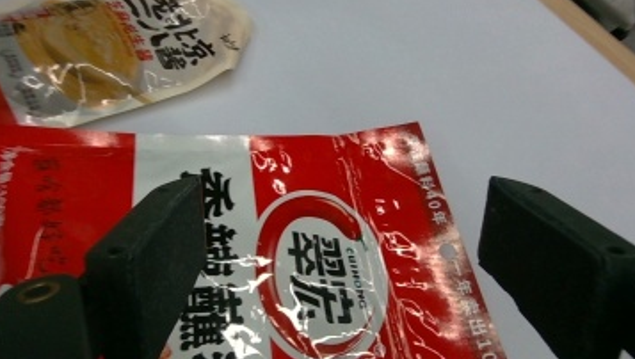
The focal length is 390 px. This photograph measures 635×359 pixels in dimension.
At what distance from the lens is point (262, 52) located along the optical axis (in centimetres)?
24.5

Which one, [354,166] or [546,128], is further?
[546,128]

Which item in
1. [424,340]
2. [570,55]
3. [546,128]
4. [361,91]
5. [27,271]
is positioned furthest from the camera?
[570,55]

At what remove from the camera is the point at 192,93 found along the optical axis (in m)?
0.22

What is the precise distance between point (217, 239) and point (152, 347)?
112 millimetres

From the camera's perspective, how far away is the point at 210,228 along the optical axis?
0.18 meters

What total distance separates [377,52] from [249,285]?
185mm

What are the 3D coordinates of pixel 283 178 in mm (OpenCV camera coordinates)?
(-18, -1, 207)

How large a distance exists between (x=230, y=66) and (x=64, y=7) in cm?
9.1

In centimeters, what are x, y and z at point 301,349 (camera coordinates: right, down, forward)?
(-0.7, 7.4, 16.8)

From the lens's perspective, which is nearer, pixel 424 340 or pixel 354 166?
pixel 424 340

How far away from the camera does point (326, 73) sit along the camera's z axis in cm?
25.1

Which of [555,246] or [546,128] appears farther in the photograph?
[546,128]

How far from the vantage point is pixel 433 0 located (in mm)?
319

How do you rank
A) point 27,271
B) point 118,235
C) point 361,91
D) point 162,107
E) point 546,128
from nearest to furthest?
point 118,235 < point 27,271 < point 162,107 < point 361,91 < point 546,128

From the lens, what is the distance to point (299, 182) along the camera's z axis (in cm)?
20.8

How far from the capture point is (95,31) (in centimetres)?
19.8

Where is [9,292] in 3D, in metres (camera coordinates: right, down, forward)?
(-0.049, 0.018, 0.060)

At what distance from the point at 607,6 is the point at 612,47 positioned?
4.759 feet

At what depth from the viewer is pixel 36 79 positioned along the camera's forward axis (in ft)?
0.58

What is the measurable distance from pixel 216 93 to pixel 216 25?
4.8 cm

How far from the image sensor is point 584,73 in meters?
0.33

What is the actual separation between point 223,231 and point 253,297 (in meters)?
0.03
